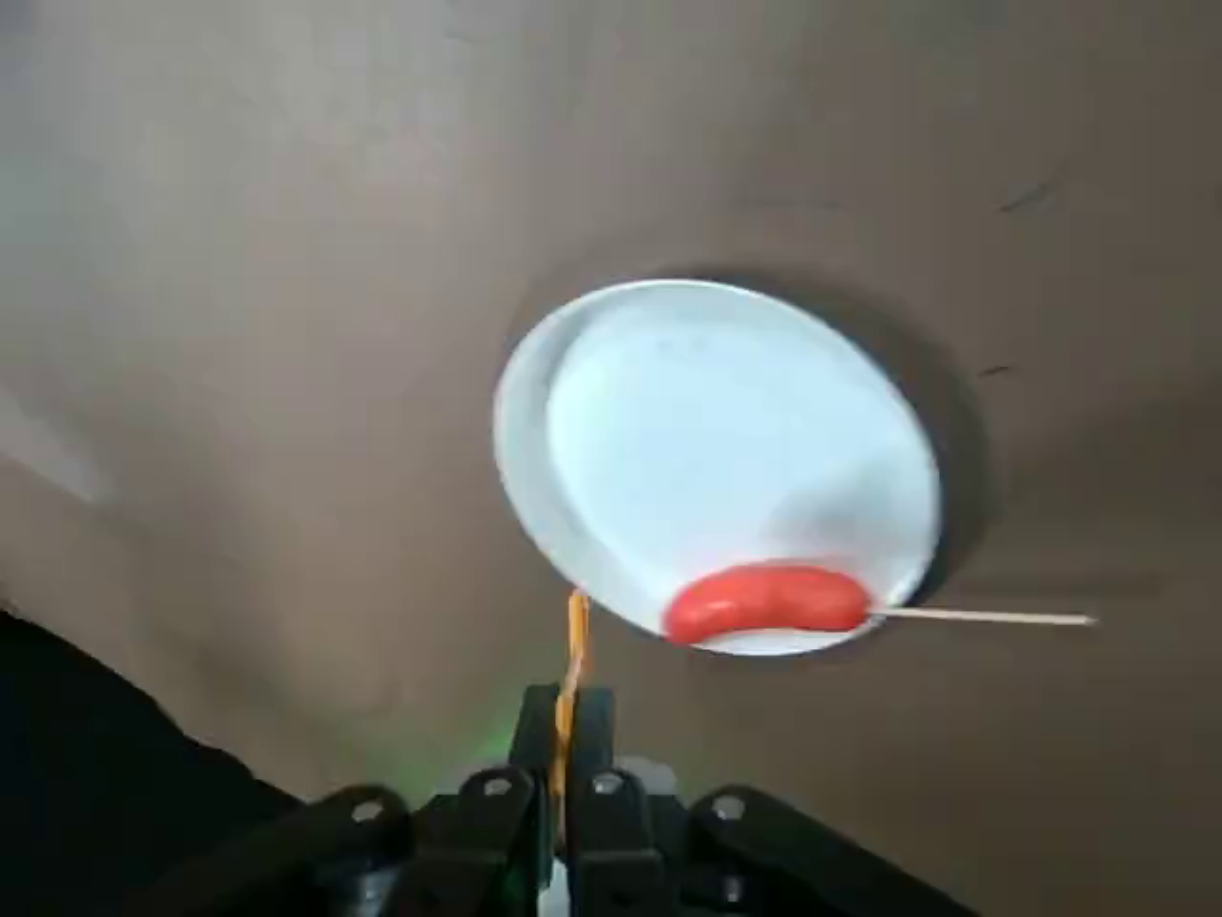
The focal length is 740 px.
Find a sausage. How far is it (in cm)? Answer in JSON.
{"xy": [753, 597], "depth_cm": 31.3}
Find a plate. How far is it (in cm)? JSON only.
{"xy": [690, 428], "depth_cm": 30.3}
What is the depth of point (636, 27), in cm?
23.4
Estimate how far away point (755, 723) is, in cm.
39.4
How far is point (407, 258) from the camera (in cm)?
32.0
